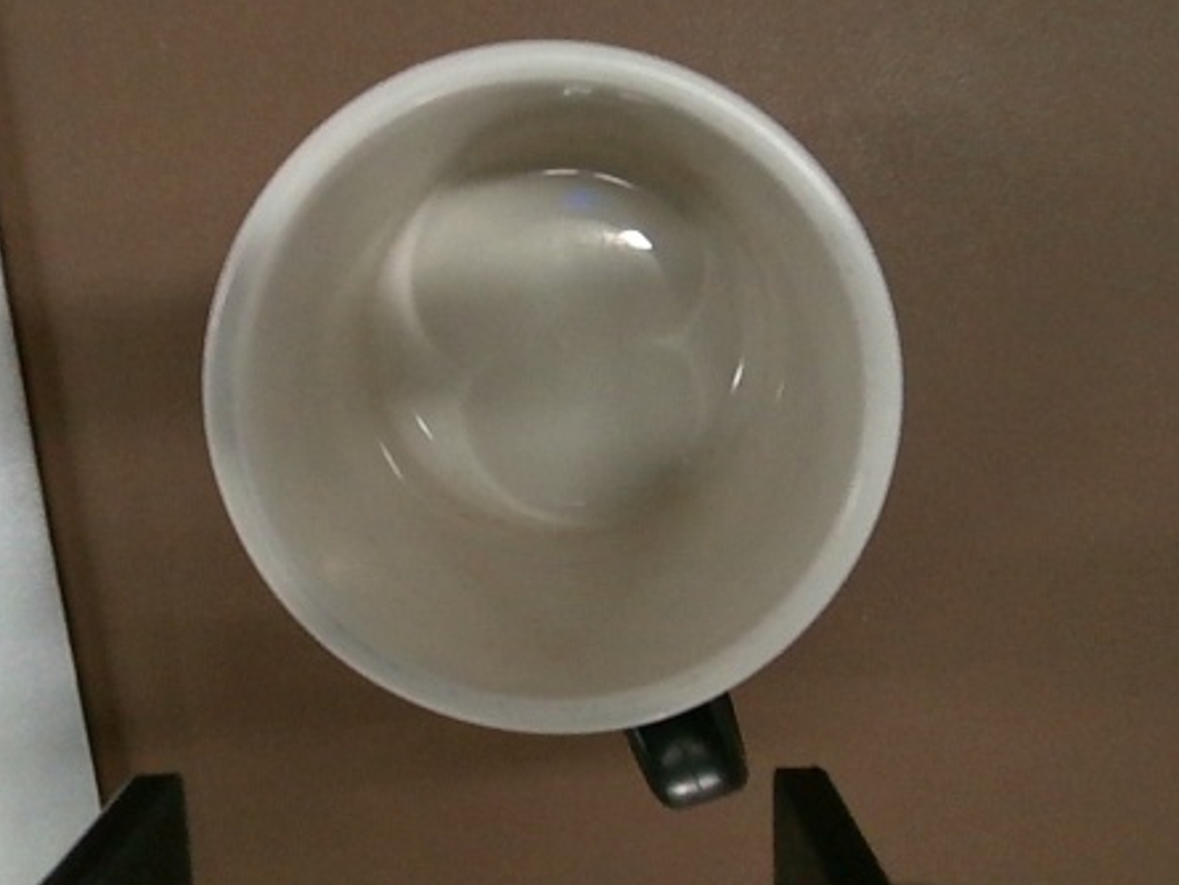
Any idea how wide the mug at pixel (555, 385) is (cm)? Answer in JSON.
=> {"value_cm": 10.2}
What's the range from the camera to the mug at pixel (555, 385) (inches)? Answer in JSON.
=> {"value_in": 8.8}
